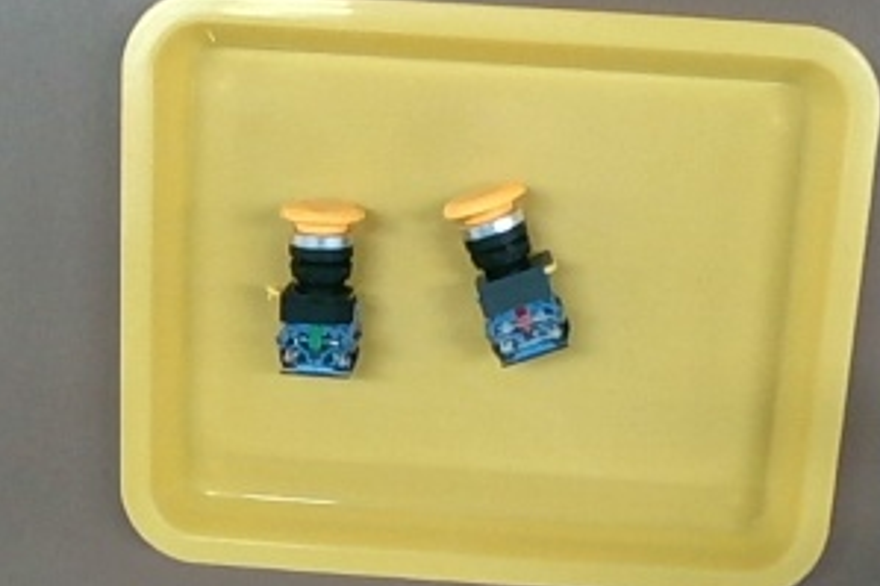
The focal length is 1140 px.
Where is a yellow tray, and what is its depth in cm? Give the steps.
Position in the image: (657, 460)
Edge pixels: (120, 272), (852, 316)
Span in pixels = √((852 - 120)² + (316 - 272)²) = 733 px
Actual span ≈ 33.2 cm
Depth = focal length × actual span / span in pixels = 1140 × 33.2 / 733 = 51.6 cm
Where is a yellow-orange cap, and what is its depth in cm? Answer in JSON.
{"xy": [319, 219], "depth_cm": 50.8}
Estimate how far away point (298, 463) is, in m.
0.561
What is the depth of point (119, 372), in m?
0.554
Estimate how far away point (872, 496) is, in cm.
55.1
